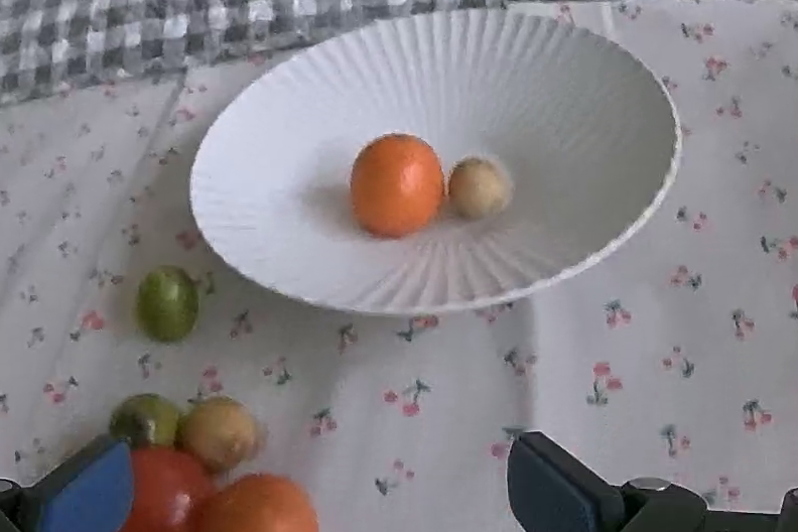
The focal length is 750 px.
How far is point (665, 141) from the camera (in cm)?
28.1
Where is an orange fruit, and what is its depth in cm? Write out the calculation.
Location: (396, 185)
Edges: (396, 134), (396, 237)
Size in pixels = 237 - 134 = 103 px
Physical size ≈ 4.4 cm
Depth = focal length * physical size / size in pixels = 750 * 4.4 / 103 = 32.0 cm
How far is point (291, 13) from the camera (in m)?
0.469
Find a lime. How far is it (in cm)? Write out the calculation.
Location: (166, 303)
Edges: (167, 266), (167, 342)
Size in pixels = 342 - 266 = 76 px
Physical size ≈ 3.3 cm
Depth = focal length * physical size / size in pixels = 750 * 3.3 / 76 = 32.6 cm
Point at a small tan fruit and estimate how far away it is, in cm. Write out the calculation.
Location: (480, 190)
Edges: (464, 159), (492, 214)
Size in pixels = sqrt((492 - 464)^2 + (214 - 159)^2) = 62 px
Physical size ≈ 2.6 cm
Depth = focal length * physical size / size in pixels = 750 * 2.6 / 62 = 31.5 cm
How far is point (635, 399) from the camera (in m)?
0.247
